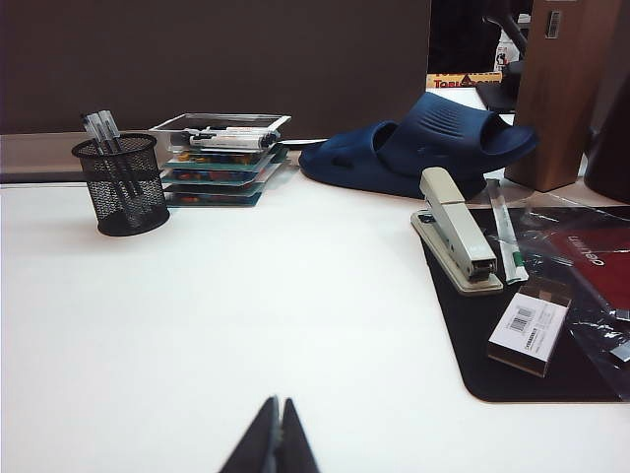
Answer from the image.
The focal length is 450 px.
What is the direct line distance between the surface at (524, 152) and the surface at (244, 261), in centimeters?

Best guess: 34.6 centimeters.

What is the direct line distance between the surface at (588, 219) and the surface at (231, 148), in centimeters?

Best guess: 44.3 centimeters.

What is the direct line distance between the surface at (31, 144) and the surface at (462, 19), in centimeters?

Best guess: 213.6 centimeters.

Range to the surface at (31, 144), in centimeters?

Approximately 78.0 centimeters.

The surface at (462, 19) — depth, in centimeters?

Maybe 226.9 centimeters.

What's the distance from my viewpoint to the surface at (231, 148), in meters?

Estimated at 0.610 meters.

